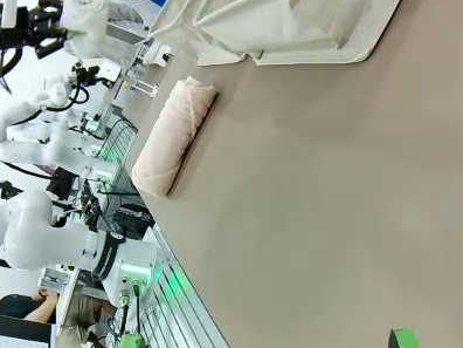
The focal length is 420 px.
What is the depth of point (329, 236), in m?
0.364
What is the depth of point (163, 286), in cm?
100.5
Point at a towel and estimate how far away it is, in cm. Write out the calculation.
Location: (189, 102)
Endpoints: (145, 193), (198, 82)
Span in pixels = √((198 - 145)² + (193 - 82)²) = 123 px
Real span ≈ 21.6 cm
Depth = focal length · real span / span in pixels = 420 · 21.6 / 123 = 73.8 cm
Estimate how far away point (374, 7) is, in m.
0.388
